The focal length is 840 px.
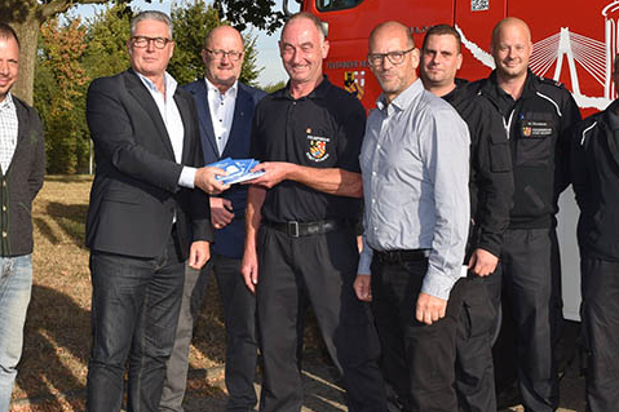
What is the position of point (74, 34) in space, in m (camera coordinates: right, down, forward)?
(-10.44, -7.63, 37.25)

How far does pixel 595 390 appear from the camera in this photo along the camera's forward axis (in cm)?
394

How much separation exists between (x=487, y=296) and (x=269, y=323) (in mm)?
1133

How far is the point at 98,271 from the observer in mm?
3646

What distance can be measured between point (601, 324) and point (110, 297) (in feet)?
7.32

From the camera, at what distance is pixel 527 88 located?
4219 mm

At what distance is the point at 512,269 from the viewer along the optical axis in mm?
4167

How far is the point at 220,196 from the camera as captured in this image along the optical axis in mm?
4458

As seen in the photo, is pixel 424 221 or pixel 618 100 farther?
pixel 618 100

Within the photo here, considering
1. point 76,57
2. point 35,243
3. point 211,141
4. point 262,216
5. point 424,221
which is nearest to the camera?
point 424,221

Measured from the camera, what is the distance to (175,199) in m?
3.83

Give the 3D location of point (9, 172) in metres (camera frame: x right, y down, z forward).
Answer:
(-1.24, -0.14, 3.48)

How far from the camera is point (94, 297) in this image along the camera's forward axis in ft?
12.1

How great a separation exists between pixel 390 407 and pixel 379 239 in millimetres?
1473

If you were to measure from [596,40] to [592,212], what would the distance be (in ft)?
3.24

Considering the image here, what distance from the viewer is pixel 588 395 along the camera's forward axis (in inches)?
156

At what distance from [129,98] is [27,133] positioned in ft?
1.51

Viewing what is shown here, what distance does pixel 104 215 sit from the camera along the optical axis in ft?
11.9

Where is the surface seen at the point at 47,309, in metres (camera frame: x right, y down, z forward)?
(-2.27, 0.89, 7.29)

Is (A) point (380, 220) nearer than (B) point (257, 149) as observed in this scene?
Yes

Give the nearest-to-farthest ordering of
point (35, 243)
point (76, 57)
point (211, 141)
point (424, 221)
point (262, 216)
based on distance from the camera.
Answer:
1. point (424, 221)
2. point (262, 216)
3. point (211, 141)
4. point (35, 243)
5. point (76, 57)

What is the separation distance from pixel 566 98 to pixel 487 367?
54.9 inches
